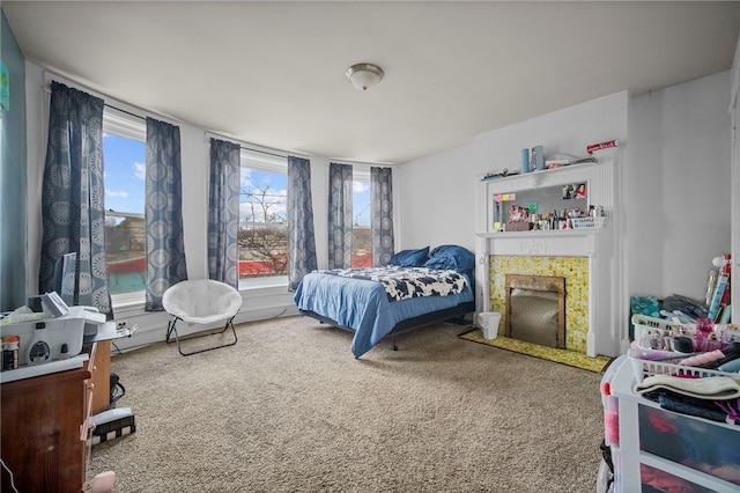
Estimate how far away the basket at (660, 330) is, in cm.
133.2
